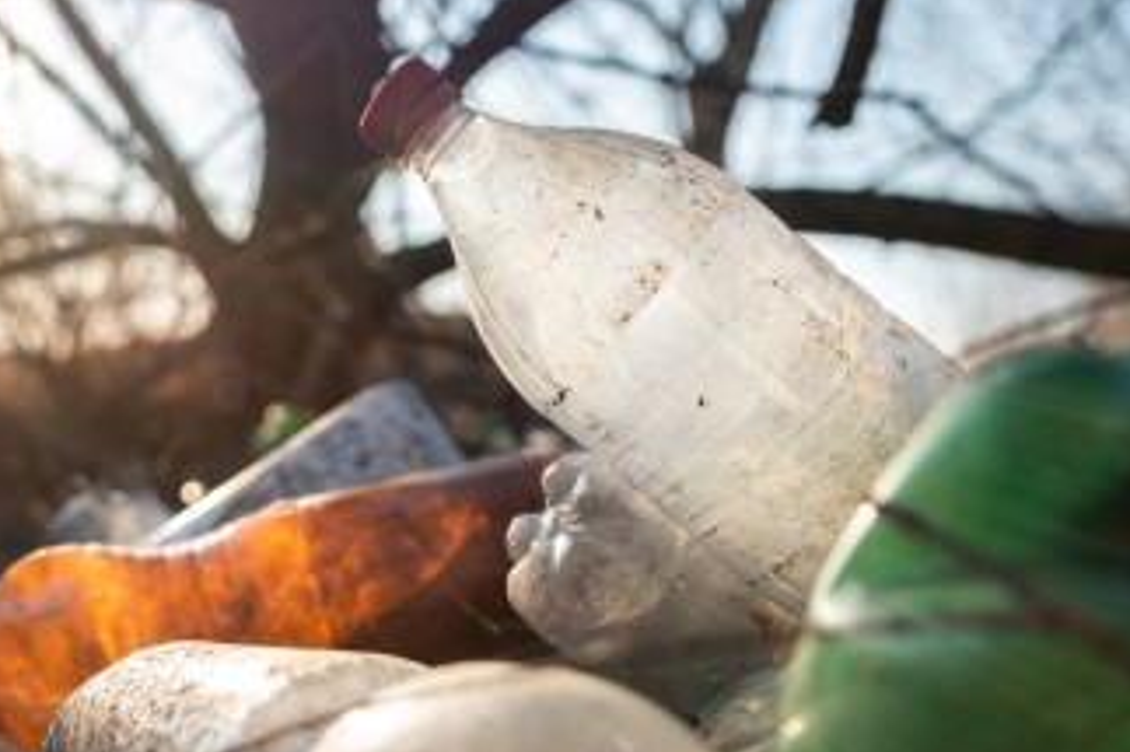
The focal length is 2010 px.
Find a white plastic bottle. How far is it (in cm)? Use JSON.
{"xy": [669, 327], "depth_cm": 73.4}
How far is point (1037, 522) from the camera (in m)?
0.461
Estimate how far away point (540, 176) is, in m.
0.763
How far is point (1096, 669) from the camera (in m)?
0.450
